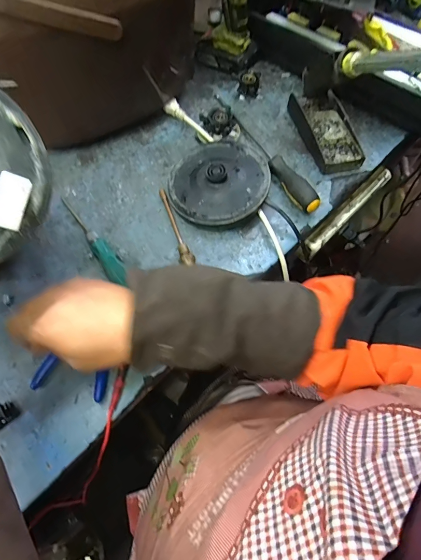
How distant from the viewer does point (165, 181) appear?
1.733 feet

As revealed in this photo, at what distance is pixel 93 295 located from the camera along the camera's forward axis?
31.9cm

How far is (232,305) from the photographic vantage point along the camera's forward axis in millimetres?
334

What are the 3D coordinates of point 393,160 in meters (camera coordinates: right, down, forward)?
(0.656, -0.429, 1.251)

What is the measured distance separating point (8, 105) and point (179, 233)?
0.862ft

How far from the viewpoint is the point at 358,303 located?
0.360 metres

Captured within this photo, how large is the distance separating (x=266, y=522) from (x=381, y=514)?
7.2 cm

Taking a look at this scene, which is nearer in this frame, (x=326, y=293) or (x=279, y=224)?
(x=326, y=293)

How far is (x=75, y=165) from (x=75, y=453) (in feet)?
1.365

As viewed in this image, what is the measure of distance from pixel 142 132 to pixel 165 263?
0.262m

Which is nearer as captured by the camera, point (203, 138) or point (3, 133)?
point (3, 133)

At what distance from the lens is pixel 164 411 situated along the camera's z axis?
1.014 m

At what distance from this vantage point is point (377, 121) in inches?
23.84

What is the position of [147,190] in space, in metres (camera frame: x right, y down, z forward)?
(-0.095, -0.135, 0.526)

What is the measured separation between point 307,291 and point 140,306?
0.581 feet

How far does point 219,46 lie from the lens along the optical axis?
646mm

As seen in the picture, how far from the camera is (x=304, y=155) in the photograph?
0.572 m

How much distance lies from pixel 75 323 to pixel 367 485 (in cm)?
24.6

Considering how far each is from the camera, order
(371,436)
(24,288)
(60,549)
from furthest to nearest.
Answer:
(60,549)
(24,288)
(371,436)

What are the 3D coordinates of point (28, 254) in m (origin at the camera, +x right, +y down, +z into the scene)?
(-0.247, -0.034, 0.475)

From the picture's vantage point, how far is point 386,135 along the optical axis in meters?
0.592

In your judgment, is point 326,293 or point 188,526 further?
point 326,293

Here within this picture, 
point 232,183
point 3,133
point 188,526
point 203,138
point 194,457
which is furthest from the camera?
point 203,138
